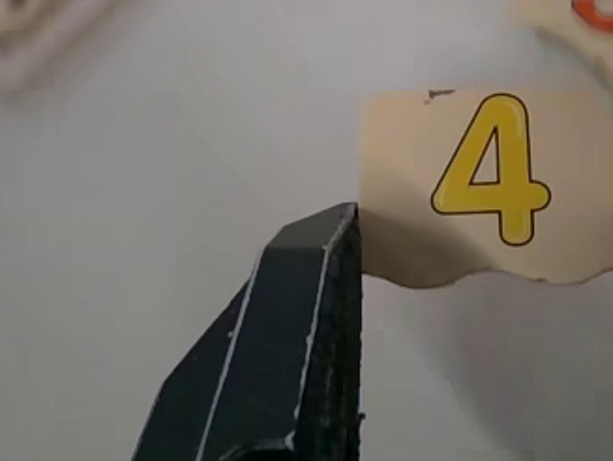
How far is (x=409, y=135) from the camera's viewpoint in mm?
100

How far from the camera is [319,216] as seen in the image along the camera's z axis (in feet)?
0.32

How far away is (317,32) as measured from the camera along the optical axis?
15.0 cm

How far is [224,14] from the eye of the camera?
0.517 ft

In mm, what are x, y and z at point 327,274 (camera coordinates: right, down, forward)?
(2, 4, 76)

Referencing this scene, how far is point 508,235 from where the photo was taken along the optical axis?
0.09 m

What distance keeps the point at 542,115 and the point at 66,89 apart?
0.343 feet

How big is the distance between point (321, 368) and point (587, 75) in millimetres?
90

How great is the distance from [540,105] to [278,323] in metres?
0.05

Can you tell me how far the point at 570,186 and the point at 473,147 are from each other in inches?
0.56

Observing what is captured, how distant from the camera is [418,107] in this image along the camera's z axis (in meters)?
0.10

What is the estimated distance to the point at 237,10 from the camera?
0.16 meters

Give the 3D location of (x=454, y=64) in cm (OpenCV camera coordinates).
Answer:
(2.9, -3.2, 13.8)

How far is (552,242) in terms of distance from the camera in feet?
0.30

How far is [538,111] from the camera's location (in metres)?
0.10

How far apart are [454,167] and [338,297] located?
0.03 meters

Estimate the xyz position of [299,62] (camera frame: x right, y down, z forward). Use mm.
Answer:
(-1, -34, 148)
